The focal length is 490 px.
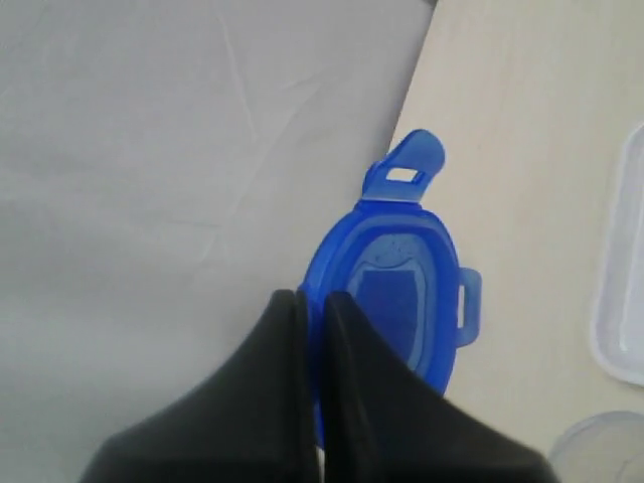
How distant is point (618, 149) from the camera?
0.392 meters

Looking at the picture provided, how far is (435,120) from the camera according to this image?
24.51 inches

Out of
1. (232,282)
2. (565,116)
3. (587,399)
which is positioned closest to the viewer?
(587,399)

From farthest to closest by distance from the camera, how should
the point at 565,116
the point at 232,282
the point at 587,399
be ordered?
the point at 232,282, the point at 565,116, the point at 587,399

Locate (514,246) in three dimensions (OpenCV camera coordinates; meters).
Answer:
(0.173, 0.024, 0.441)

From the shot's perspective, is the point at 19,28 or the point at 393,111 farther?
the point at 393,111

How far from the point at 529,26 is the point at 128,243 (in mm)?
490

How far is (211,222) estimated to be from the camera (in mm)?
569

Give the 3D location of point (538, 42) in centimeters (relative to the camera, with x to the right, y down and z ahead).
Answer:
(22.7, -18.3, 51.9)

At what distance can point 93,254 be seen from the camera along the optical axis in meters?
0.512

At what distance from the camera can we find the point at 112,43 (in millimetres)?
533

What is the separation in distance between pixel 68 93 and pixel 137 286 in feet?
0.691

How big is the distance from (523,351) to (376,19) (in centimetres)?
48.8

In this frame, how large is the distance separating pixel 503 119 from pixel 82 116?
43.6 centimetres

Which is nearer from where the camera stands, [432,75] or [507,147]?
[507,147]

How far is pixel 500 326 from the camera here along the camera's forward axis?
0.421 m

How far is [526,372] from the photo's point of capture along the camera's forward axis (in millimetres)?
385

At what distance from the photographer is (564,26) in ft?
1.629

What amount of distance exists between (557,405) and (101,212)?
45.0cm

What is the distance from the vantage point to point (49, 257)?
494 mm

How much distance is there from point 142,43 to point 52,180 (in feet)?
0.577

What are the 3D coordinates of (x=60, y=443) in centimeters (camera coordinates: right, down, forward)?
(-25.1, 21.7, 48.4)
